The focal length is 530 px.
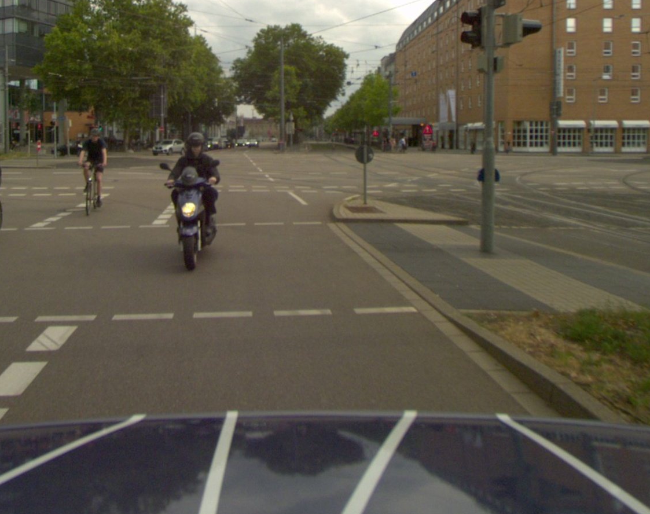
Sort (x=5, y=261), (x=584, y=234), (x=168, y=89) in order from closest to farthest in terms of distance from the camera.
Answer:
(x=5, y=261), (x=584, y=234), (x=168, y=89)

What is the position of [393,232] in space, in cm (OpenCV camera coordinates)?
(107, -45, 938)

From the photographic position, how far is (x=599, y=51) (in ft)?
214

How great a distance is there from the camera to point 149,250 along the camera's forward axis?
799 centimetres

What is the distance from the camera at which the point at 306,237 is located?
8.86 m

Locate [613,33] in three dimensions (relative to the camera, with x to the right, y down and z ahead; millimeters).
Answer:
(33296, -26541, 64921)

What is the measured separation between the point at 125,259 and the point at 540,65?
67.3m

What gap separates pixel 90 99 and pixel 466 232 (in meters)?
50.6

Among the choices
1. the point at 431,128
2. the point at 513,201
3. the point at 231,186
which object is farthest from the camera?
the point at 431,128

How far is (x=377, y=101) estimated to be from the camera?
69.5 meters

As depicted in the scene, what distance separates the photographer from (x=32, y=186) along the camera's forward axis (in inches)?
671

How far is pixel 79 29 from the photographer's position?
47504mm

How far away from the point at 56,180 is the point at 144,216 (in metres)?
10.5

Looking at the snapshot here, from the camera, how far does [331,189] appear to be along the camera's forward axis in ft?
58.2

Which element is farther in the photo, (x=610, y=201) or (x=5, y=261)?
(x=610, y=201)

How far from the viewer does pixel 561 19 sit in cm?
6341

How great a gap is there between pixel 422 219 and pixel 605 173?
66.0 ft

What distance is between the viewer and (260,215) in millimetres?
11205

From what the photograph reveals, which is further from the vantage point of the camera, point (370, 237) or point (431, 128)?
point (431, 128)

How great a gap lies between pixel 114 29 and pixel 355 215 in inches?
1885

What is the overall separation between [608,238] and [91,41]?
52856mm

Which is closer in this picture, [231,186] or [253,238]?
[253,238]

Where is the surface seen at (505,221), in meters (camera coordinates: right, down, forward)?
(3.50, -0.80, 11.51)
